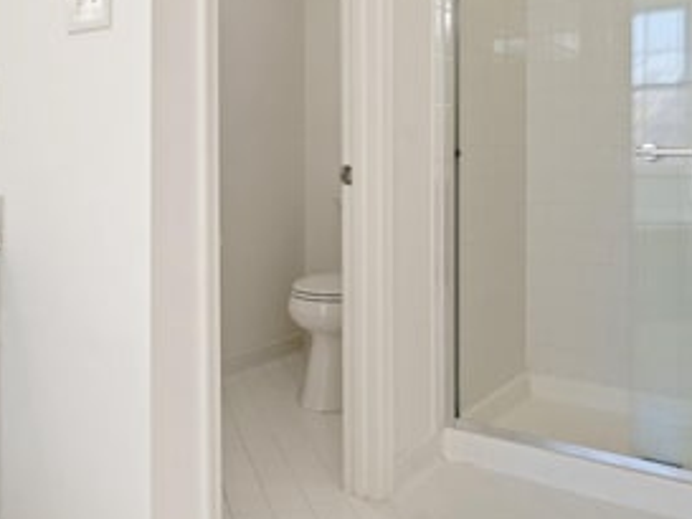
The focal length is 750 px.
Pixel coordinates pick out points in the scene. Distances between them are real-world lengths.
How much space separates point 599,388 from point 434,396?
0.76 m

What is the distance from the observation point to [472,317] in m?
2.71

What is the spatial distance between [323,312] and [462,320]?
51 centimetres

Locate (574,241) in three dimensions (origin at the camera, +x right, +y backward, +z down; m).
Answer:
(0.83, -3.05, -0.09)

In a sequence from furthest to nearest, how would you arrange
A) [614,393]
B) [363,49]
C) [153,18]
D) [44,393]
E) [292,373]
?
[292,373], [614,393], [363,49], [44,393], [153,18]

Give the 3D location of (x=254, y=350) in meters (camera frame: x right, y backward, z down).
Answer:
(-0.44, -3.52, 0.41)

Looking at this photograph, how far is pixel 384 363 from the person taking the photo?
223cm

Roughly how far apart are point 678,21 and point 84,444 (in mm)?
2454

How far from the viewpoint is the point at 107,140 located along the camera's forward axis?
55.6 inches

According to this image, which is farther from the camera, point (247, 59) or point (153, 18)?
point (247, 59)

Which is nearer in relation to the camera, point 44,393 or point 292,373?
point 44,393

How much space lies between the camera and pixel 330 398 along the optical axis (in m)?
3.01

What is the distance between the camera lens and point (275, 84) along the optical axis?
3.53 metres

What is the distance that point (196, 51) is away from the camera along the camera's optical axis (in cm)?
145

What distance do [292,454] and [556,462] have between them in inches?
31.3

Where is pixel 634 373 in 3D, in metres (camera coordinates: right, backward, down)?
(0.98, -2.95, 0.38)

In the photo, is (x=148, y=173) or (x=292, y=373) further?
(x=292, y=373)

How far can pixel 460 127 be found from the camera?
8.32 feet

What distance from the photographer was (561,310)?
3.08 meters

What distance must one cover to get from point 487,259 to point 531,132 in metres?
0.57

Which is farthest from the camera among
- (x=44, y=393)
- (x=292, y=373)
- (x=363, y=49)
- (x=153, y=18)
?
(x=292, y=373)

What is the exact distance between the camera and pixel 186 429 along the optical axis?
60.5 inches

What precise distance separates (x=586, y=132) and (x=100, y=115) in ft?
6.78
